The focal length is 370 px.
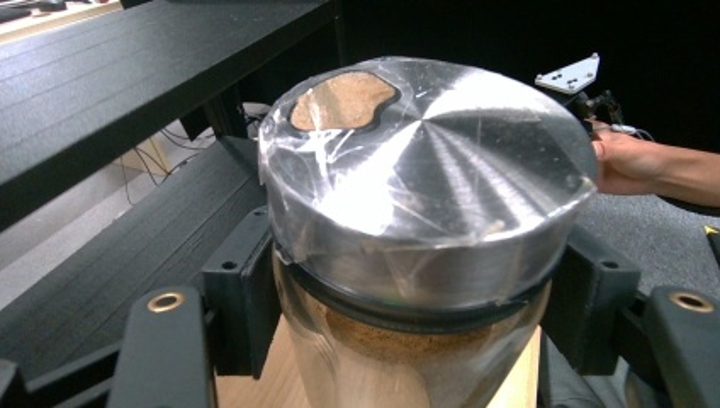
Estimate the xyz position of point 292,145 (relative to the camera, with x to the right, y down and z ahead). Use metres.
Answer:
(-0.012, -0.011, 0.068)

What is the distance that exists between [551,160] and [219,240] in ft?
1.105

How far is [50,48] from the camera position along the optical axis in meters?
0.253

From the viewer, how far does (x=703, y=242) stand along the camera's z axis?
1337mm

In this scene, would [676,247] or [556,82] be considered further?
[676,247]

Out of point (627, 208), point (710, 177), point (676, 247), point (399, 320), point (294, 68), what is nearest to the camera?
point (399, 320)

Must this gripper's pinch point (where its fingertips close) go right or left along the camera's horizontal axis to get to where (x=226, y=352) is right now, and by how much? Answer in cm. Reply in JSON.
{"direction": "left", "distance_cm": 3.9}

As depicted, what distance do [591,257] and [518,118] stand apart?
3.3 centimetres

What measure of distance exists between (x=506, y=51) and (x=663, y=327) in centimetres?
101.9

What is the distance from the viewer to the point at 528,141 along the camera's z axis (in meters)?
0.071

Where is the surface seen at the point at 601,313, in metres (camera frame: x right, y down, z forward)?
(0.050, 0.023, 0.076)

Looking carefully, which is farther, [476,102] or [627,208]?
[627,208]

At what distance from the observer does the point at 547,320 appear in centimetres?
9.0

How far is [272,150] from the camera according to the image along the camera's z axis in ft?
0.220

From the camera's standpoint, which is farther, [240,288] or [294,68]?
[294,68]

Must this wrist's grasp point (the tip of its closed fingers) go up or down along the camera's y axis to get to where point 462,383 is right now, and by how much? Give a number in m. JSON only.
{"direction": "down", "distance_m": 0.031}

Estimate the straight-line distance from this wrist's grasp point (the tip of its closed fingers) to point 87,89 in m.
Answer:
0.186

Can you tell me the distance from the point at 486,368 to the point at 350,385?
1.15 inches

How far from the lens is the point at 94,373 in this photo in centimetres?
6.6

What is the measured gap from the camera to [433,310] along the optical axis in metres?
0.062

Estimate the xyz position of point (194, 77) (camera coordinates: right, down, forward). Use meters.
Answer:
(-0.090, -0.069, 0.201)

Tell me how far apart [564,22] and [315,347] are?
100.3 centimetres

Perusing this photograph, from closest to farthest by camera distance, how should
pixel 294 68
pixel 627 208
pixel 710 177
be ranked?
pixel 710 177, pixel 294 68, pixel 627 208

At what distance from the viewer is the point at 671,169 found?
437 millimetres

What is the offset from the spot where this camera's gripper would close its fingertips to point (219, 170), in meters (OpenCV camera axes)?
(-0.181, -0.047, 0.339)

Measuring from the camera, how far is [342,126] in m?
0.073

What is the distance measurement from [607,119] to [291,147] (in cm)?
55.3
